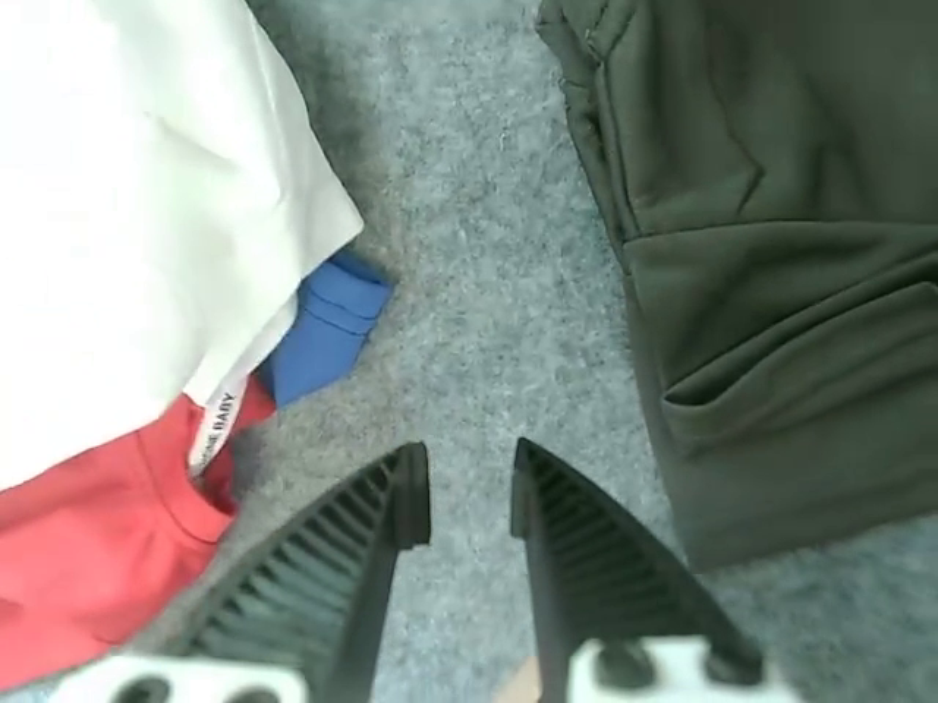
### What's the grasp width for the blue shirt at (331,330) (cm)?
2.2

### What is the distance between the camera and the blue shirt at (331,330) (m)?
0.207

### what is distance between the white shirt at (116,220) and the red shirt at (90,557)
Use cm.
11.9

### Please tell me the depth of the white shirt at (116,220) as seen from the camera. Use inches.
5.8

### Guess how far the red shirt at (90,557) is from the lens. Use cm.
20.9

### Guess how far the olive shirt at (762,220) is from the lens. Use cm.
19.8

